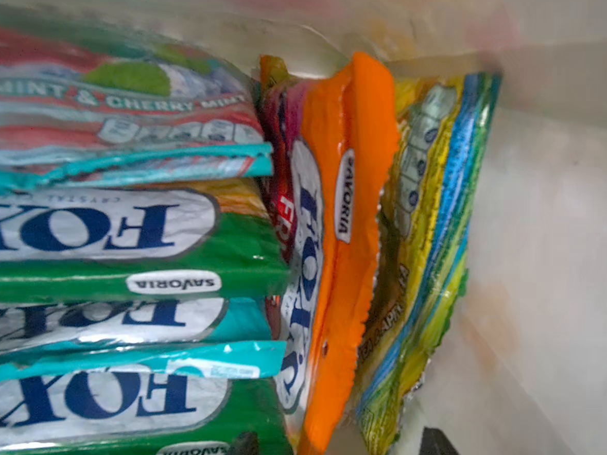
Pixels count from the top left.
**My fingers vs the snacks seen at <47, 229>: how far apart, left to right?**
It comes to 8.1 cm to the left.

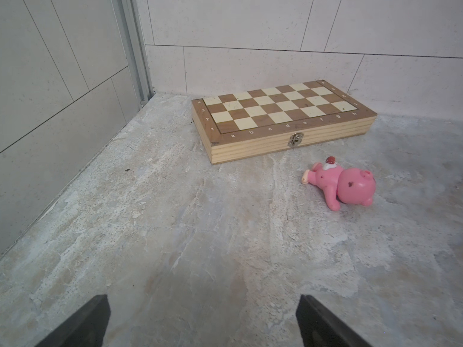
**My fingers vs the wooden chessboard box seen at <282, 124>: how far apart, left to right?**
It comes to 11.0 cm to the right.

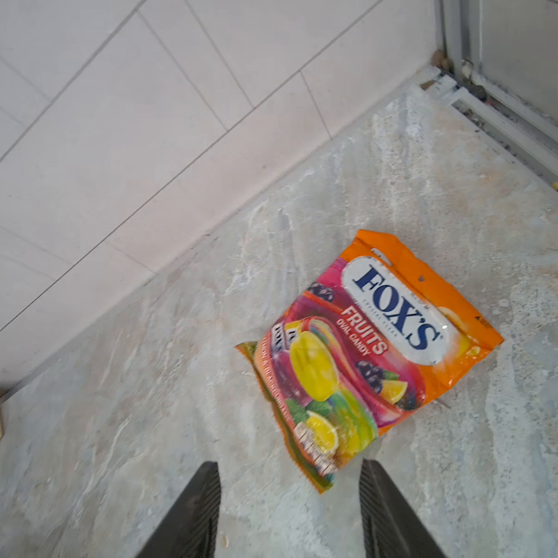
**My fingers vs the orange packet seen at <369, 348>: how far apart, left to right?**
It comes to 6.2 cm to the right.

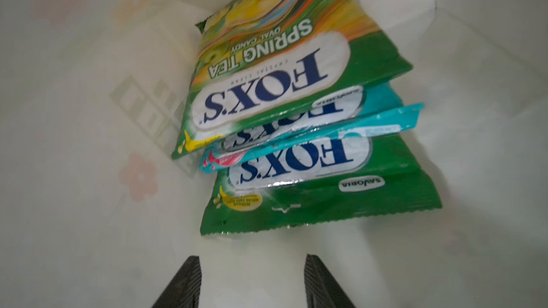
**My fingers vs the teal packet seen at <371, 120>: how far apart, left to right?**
It comes to 6.7 cm to the right.

